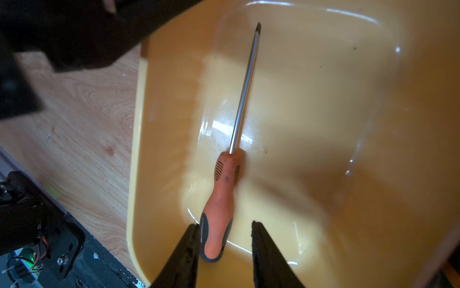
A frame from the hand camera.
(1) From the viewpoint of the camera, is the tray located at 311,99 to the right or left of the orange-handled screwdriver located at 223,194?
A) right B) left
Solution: A
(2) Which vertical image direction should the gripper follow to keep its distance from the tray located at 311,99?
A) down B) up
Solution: A
